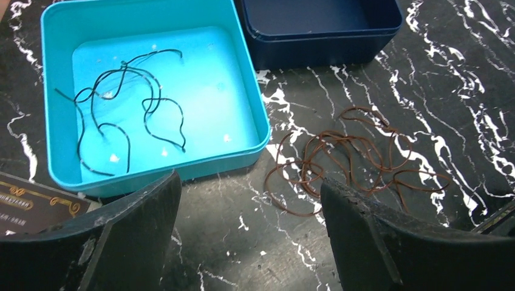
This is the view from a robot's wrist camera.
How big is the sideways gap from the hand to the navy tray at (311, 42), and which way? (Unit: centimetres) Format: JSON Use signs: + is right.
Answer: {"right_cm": 6.6}
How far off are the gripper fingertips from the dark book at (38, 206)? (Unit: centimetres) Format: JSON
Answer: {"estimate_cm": 21.1}
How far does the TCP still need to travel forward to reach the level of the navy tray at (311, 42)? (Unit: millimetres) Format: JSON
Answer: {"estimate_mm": 187}
